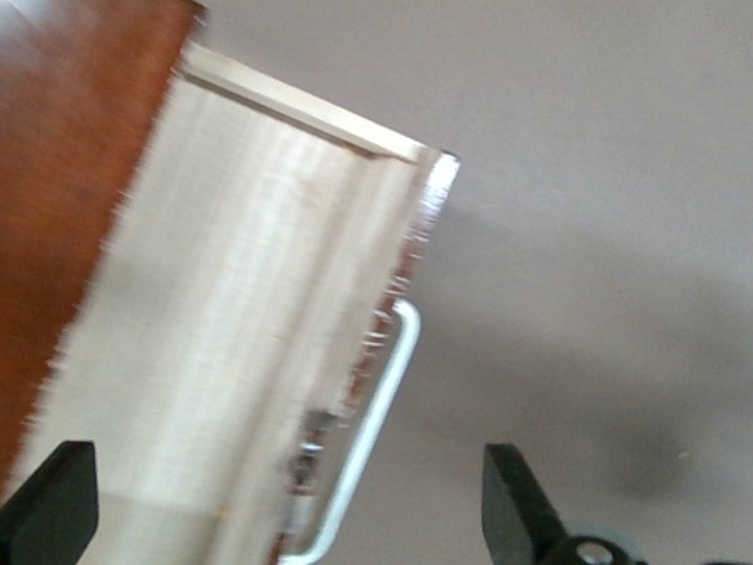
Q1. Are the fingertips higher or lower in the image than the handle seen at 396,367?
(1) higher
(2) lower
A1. 2

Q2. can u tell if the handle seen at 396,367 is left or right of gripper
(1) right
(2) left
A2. 1

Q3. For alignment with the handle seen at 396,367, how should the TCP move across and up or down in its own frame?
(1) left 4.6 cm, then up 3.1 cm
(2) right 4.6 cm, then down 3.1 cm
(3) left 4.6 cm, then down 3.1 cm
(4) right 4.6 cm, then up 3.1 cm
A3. 2

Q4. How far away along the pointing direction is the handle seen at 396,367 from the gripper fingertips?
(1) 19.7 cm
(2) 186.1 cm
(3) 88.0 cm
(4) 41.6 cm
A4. 1

